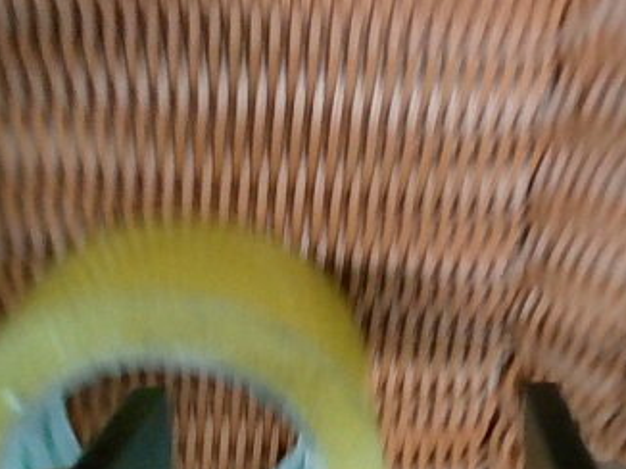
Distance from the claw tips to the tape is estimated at 0.038 m.
